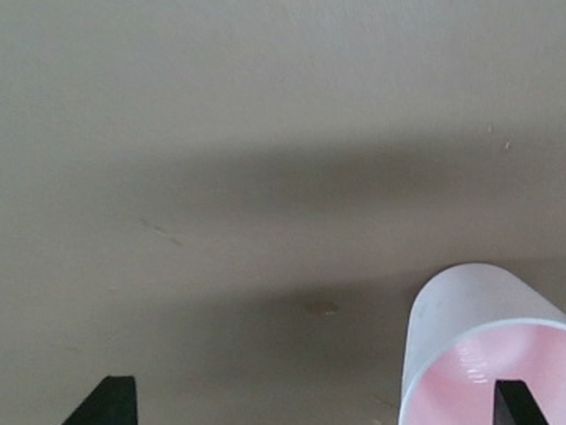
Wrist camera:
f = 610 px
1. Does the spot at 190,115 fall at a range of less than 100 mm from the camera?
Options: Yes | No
No
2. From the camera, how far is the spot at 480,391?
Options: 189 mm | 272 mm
272 mm
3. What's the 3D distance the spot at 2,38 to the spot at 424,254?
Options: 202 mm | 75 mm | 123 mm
202 mm
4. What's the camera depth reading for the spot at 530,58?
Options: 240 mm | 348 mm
240 mm
